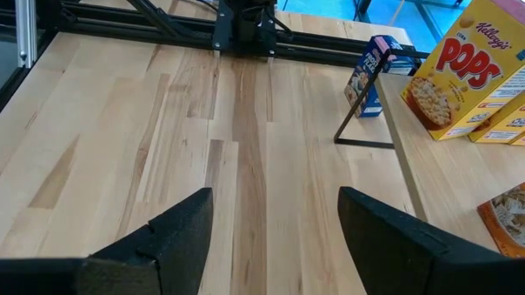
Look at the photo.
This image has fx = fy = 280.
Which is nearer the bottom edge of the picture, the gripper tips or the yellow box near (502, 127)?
The gripper tips are closer to the bottom edge than the yellow box near (502, 127).
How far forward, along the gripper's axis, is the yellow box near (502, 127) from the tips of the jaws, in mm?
The yellow box near (502, 127): 177 millimetres.
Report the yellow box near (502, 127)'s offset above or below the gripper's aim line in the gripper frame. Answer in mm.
Shift 23 millimetres down.
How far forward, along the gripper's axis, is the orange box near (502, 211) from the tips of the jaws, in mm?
The orange box near (502, 211): 104 millimetres.
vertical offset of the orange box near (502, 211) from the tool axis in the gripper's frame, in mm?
Move the gripper 74 millimetres down.
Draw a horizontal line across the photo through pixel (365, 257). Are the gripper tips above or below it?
The gripper tips appear above pixel (365, 257) in the photo.
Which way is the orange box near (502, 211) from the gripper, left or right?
Right, that's it.
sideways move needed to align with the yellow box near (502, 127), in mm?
I'd say 242 millimetres to the right.
